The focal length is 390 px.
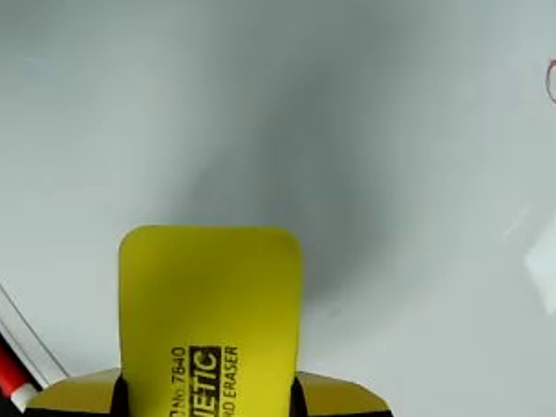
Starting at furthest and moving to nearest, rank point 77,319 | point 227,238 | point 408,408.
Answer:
point 408,408, point 77,319, point 227,238

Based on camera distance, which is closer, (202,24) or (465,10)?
(202,24)

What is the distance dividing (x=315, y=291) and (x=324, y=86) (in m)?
0.096

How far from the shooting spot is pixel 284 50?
0.177 metres

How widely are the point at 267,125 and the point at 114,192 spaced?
3.02 inches

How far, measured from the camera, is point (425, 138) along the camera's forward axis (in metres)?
0.185

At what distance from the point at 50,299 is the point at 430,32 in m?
0.244

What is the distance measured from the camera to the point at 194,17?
0.173 m

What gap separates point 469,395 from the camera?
18.2 cm

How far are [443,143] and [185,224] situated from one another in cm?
13.5

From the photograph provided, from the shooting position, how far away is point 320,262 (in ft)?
0.571

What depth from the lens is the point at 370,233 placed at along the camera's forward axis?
0.178 m

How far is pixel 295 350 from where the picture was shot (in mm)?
94

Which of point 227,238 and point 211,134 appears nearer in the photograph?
point 227,238

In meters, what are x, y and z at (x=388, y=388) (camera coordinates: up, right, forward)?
(-0.090, 0.059, 0.176)

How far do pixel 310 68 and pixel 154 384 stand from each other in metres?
0.153

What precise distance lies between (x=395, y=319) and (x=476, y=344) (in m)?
0.057

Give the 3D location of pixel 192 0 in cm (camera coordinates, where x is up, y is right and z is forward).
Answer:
(10.6, -3.9, 17.3)

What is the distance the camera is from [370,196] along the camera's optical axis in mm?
179

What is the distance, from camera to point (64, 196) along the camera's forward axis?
0.523ft

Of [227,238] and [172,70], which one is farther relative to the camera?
[172,70]

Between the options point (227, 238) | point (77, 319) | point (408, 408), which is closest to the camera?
point (227, 238)

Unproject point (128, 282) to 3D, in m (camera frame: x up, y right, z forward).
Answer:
(-0.018, -0.036, 0.087)
